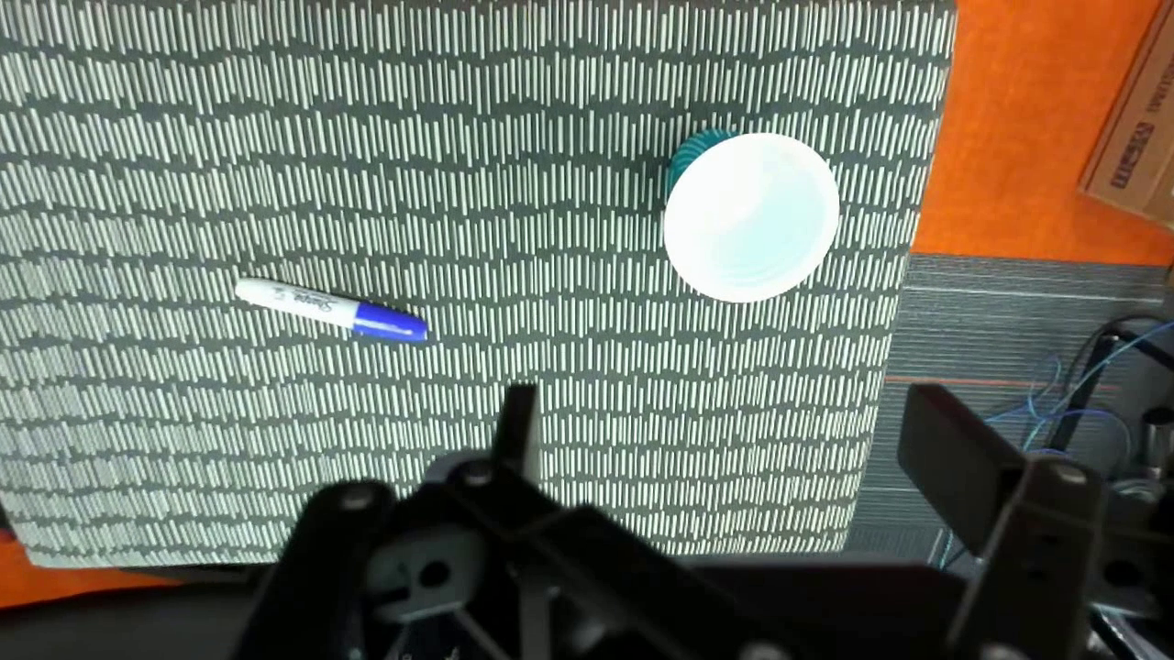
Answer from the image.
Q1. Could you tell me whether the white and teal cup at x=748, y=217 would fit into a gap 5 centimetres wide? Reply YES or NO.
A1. NO

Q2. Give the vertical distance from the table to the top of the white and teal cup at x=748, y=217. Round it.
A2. About 12 centimetres

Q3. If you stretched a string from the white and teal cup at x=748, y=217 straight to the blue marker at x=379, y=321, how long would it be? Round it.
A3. About 28 centimetres

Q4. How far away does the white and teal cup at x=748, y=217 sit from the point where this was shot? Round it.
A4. About 38 centimetres

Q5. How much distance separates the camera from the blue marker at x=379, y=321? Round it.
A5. About 50 centimetres

